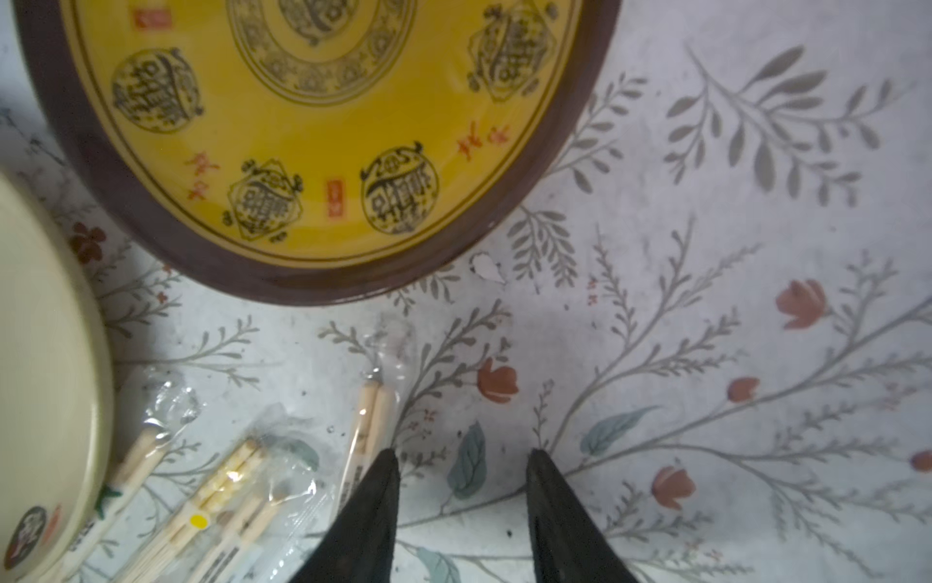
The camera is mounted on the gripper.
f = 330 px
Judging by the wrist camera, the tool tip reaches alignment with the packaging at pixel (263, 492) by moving down.
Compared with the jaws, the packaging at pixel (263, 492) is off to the left.
